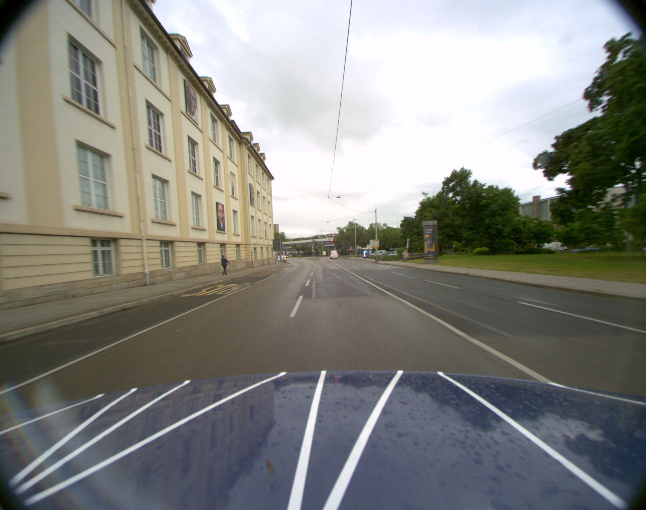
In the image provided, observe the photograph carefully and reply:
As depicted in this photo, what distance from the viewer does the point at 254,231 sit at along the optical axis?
35491mm

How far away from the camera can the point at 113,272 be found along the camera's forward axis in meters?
12.0

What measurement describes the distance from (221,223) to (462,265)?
23877 millimetres

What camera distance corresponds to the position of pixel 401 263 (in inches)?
1110

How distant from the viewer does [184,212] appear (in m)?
18.0

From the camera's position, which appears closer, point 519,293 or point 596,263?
point 519,293

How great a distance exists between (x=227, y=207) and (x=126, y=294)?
56.2 feet

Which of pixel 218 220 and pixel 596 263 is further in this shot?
pixel 218 220

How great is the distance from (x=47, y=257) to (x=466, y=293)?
16.3m

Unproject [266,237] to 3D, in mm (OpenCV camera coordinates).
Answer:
(-10671, -3750, 41689)

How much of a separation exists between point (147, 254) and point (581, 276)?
907 inches

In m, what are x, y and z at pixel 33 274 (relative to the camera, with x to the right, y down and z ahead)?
(-10.78, 0.64, 8.41)

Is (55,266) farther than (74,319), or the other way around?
(55,266)

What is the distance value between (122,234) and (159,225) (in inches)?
116

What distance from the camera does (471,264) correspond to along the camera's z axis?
19.6 meters

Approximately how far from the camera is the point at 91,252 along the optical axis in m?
11.0

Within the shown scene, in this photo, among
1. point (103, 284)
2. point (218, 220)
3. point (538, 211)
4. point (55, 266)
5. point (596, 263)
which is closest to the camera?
point (55, 266)

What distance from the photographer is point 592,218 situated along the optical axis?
14793mm

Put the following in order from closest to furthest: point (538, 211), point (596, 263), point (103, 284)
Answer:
point (103, 284) < point (596, 263) < point (538, 211)

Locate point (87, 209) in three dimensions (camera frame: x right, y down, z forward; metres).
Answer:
(-11.34, -2.30, 10.87)

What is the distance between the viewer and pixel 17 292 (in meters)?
7.95

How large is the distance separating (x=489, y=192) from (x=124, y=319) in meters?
40.5

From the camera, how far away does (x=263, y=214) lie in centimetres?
4011
